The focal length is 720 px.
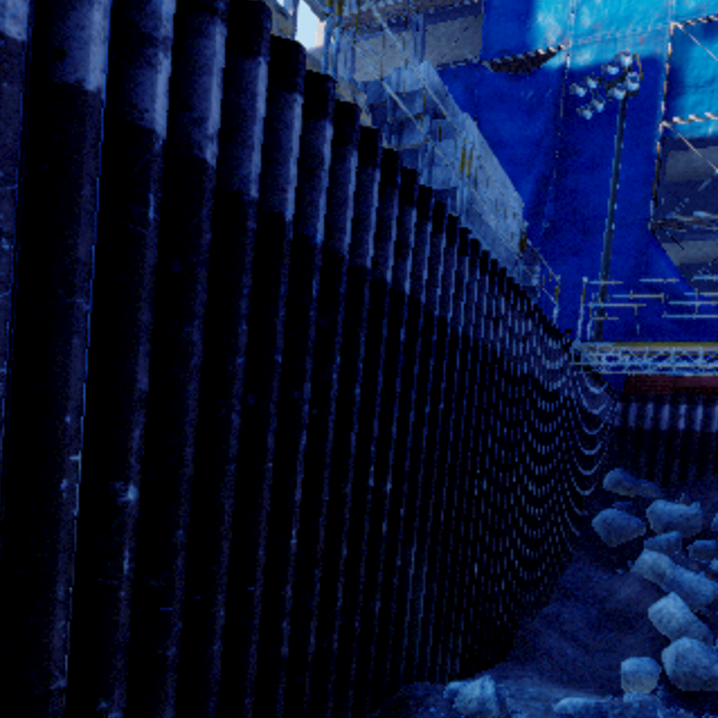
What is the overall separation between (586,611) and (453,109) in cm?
1172

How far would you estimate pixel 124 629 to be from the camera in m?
3.85

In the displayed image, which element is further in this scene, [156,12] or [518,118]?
[518,118]

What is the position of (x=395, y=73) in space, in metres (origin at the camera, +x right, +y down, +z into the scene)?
(0.43, -4.23, 12.25)

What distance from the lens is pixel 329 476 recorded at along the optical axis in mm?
6561

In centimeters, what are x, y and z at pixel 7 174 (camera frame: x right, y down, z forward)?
(-158, -81, 324)

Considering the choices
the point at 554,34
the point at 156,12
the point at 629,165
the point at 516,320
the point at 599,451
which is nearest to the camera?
the point at 156,12

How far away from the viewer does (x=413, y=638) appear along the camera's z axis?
339 inches

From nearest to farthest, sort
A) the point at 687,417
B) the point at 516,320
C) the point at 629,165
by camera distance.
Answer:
the point at 516,320 → the point at 687,417 → the point at 629,165

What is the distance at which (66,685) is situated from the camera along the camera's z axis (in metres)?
3.58

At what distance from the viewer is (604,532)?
2175 centimetres

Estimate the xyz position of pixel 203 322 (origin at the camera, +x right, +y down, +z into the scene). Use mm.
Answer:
(-1003, -201, 4584)

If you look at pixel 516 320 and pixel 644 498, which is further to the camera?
pixel 644 498

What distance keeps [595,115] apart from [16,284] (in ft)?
118

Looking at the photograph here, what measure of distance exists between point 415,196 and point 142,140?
4.21 m

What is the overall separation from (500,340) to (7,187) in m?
9.40

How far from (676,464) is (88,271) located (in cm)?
2617

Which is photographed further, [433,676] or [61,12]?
[433,676]

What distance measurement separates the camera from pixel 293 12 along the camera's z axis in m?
45.7

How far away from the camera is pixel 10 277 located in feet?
10.6

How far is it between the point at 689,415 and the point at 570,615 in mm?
12674

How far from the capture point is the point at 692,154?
3654 cm

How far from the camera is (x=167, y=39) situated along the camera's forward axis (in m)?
4.30
